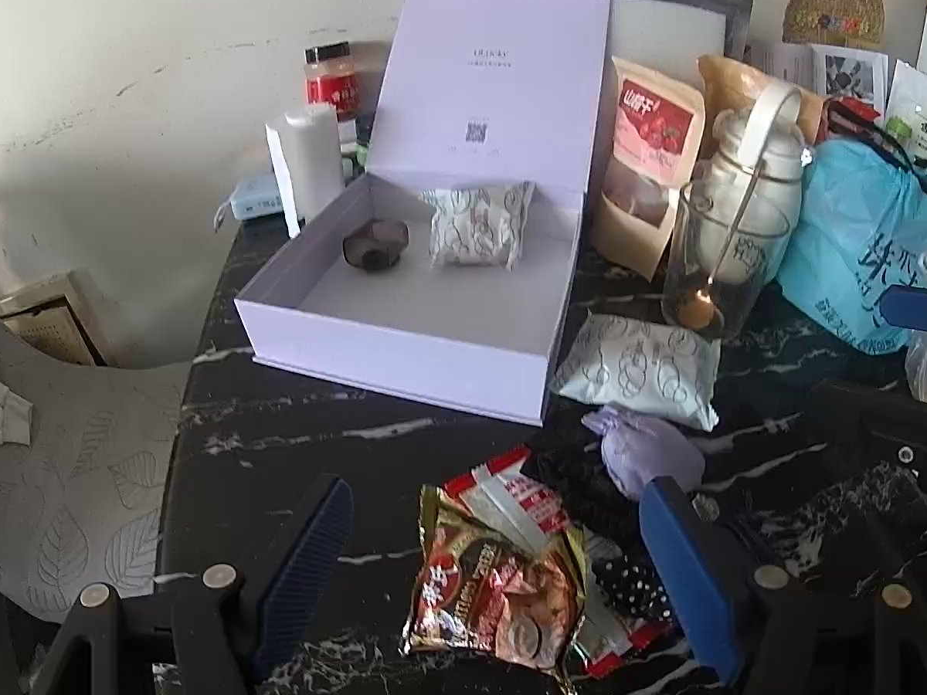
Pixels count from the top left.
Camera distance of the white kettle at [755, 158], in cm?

32 cm

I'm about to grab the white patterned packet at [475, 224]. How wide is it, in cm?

8 cm

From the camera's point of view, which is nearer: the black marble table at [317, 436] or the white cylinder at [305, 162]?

the black marble table

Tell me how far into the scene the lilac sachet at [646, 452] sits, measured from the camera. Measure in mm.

248 mm

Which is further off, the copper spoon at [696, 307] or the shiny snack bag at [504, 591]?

the copper spoon

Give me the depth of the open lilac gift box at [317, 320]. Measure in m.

0.29 m

